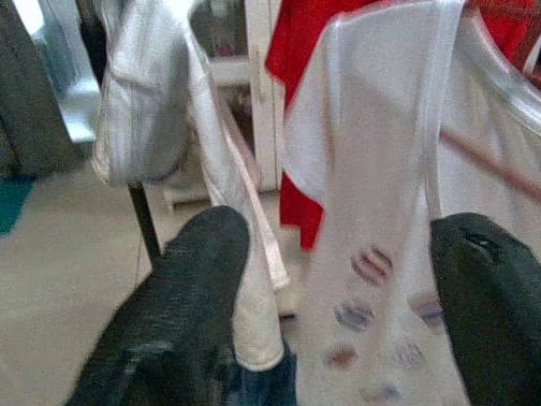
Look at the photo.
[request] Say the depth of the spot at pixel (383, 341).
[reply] 43.5 centimeters.
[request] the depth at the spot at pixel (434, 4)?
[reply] 25.5 centimeters.
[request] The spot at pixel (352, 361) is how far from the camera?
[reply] 51.9 centimeters.
